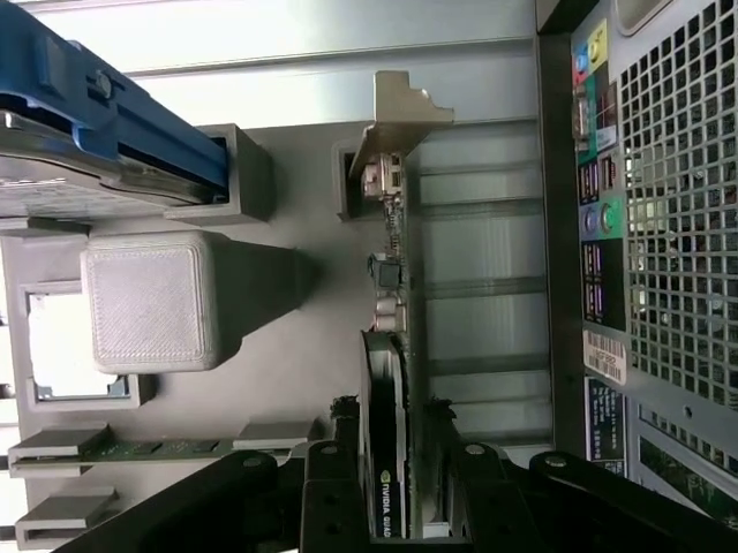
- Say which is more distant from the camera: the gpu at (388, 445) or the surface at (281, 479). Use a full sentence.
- Out of the gpu at (388, 445) and the surface at (281, 479), the one further from the camera is the gpu at (388, 445).
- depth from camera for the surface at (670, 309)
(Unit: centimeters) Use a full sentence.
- The z-distance from the camera to the surface at (670, 309) is 14.6 centimeters.
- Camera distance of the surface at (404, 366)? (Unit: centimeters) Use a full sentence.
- Seen from the camera, the surface at (404, 366) lies at a depth of 15.3 centimeters.
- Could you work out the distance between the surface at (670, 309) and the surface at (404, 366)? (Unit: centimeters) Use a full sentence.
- The vector from the surface at (670, 309) to the surface at (404, 366) has a length of 8.9 centimeters.
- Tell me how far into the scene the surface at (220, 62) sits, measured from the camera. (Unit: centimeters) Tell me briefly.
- The surface at (220, 62) is at a depth of 22.9 centimeters.
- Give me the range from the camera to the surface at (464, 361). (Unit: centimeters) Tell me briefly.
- The surface at (464, 361) is at a depth of 23.0 centimeters.
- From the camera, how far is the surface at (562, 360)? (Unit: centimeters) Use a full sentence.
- In this image, the depth of the surface at (562, 360) is roughly 21.4 centimeters.
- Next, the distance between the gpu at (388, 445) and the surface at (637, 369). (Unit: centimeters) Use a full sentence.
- As the crow flies, the gpu at (388, 445) to the surface at (637, 369) is 9.7 centimeters.
